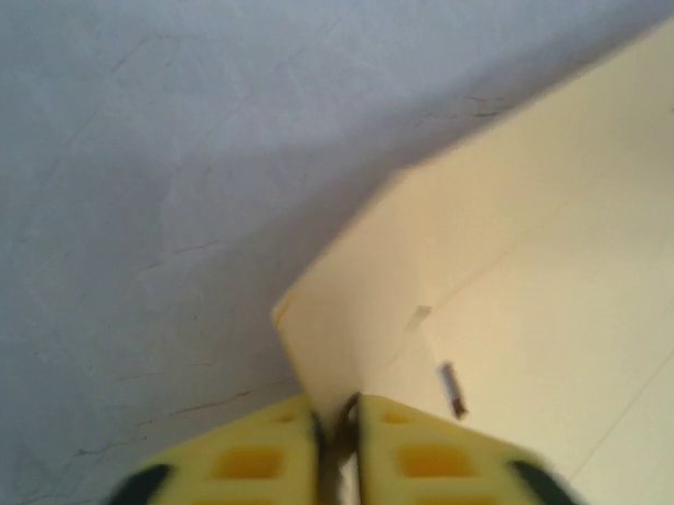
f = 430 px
From the camera's viewpoint, the farther of the spot at (88, 317) and the spot at (447, 386) is the spot at (447, 386).
From the camera's viewpoint, the farther of the spot at (581, 312) and the spot at (146, 258) is the spot at (581, 312).
From the camera's viewpoint, the farther of the spot at (515, 153) and the spot at (140, 323) is the spot at (515, 153).
The distance between the lens and the spot at (78, 501) is 82 mm.
distance from the spot at (581, 312) to the spot at (88, 317) is roughly 156 mm
From the spot at (146, 258) to the spot at (78, 501) it is 48 mm.
